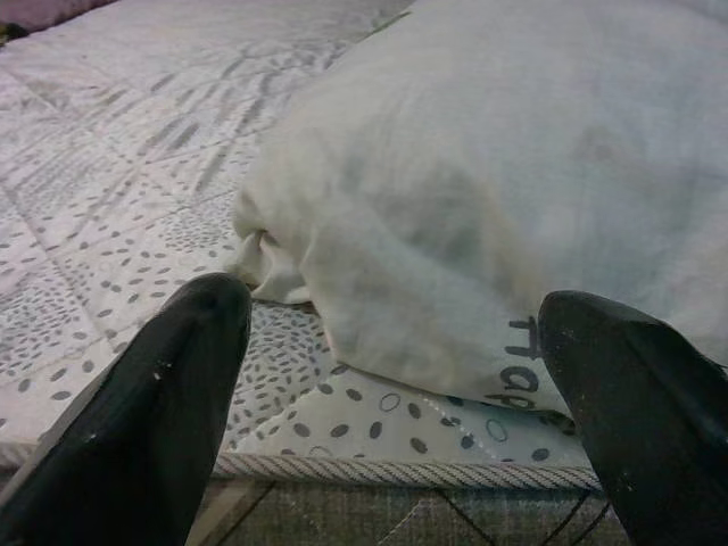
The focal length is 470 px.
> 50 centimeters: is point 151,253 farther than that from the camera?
no
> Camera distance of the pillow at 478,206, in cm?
I'd say 18.0 centimeters.
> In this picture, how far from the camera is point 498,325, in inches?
7.0 inches from the camera.
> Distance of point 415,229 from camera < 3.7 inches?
no
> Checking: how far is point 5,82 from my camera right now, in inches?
It's 25.6 inches away.
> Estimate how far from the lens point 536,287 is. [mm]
Around 169 millimeters.
